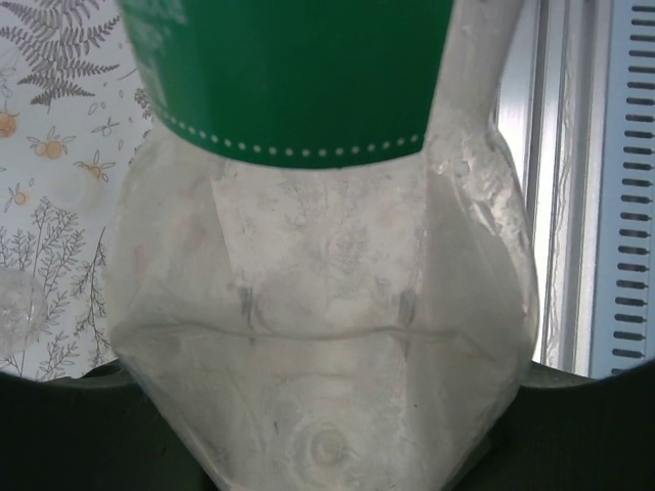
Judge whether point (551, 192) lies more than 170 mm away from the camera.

yep

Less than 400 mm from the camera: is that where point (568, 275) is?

yep

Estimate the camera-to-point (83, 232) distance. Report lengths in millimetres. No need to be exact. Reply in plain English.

Close to 282 mm.

